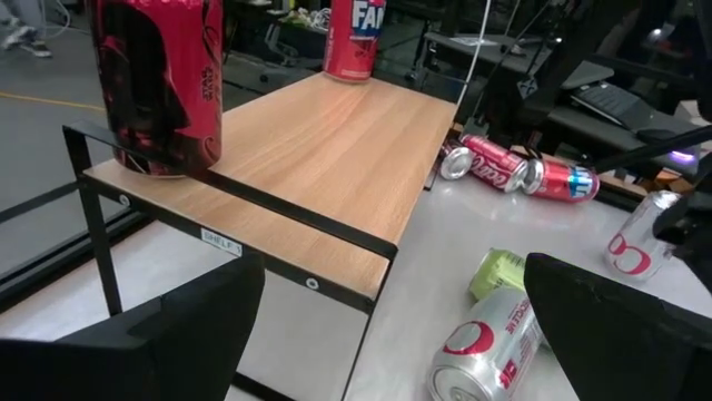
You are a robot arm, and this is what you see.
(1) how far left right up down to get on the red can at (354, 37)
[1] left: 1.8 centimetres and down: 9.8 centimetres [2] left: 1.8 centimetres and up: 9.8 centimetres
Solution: 2
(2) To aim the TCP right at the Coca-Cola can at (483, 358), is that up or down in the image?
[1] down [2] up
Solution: 1
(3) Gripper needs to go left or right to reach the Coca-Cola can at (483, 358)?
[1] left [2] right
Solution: 2
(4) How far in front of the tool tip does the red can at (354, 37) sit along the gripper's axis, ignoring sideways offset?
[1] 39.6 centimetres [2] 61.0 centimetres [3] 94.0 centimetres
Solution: 1
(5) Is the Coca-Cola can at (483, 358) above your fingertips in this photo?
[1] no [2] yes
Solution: 1
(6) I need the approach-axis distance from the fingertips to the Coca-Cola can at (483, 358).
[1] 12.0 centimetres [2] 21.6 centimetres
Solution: 1
